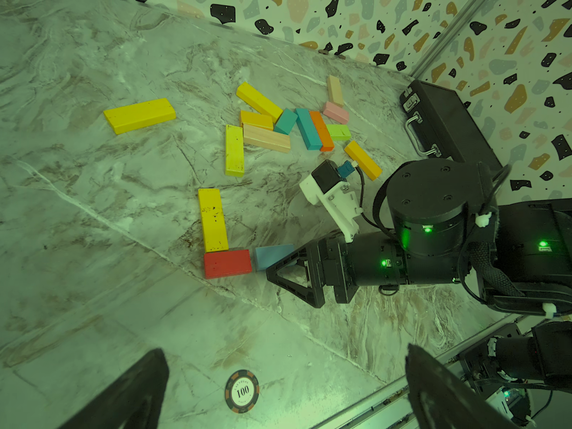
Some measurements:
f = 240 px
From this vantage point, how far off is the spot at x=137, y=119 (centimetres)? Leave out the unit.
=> 35.1
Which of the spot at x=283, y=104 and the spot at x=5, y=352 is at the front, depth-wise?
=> spot at x=5, y=352
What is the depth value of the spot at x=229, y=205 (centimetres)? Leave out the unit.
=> 36.5
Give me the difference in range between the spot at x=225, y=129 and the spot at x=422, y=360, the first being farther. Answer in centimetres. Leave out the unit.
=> 34.3
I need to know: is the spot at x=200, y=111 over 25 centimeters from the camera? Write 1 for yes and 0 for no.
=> 1
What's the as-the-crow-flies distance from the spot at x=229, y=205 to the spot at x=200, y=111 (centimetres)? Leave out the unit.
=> 17.5
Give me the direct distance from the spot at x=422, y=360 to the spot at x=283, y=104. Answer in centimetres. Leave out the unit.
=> 50.6
